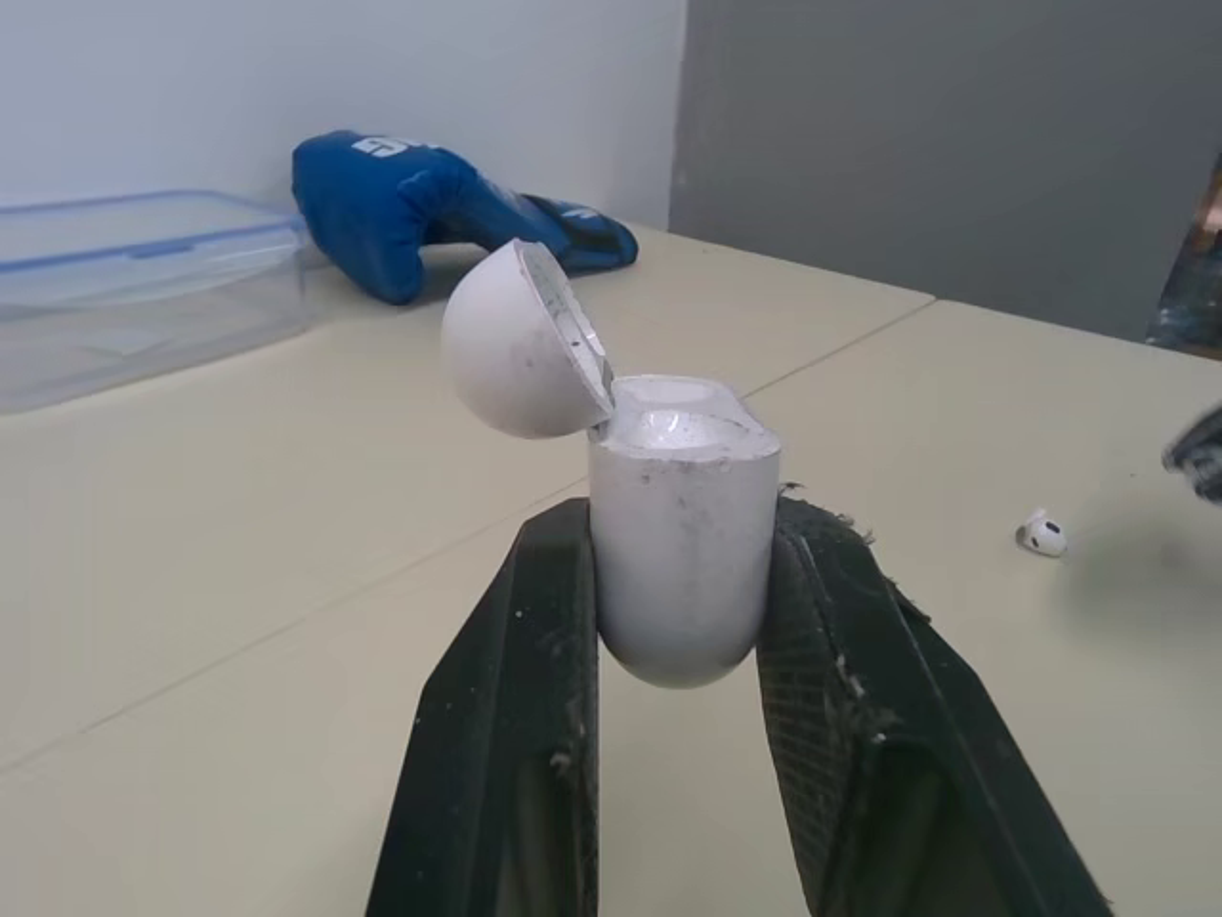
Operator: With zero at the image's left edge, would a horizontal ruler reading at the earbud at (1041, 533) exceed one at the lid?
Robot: Yes
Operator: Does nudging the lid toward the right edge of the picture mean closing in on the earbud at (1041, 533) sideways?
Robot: Yes
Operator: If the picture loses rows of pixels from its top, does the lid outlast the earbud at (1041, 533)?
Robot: No
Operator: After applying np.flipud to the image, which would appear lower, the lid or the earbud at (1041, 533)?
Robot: The lid
